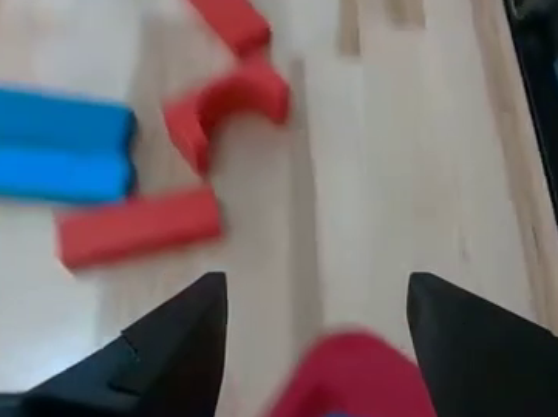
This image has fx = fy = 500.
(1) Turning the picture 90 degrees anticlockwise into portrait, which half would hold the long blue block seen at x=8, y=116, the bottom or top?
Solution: Bottom.
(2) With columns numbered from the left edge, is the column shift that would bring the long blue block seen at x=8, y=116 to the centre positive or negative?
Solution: Positive.
